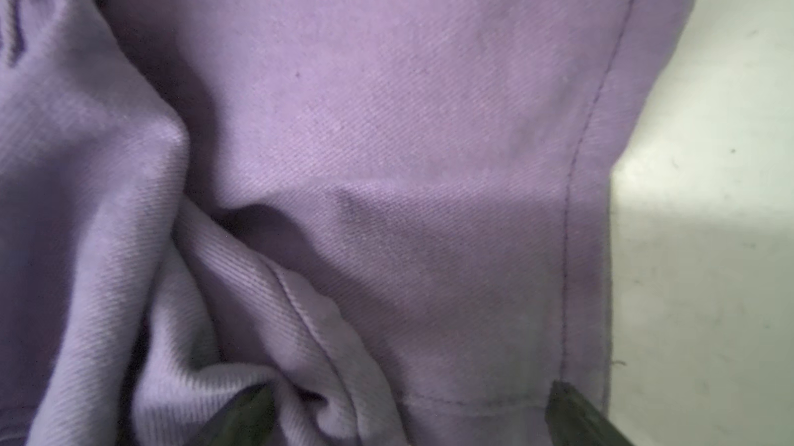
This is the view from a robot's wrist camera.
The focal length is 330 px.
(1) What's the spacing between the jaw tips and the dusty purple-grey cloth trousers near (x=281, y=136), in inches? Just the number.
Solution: 3.2
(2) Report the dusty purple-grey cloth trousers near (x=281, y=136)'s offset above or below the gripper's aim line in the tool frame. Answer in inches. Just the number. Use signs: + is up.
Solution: 2.4
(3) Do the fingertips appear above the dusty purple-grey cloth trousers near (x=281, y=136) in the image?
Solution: no
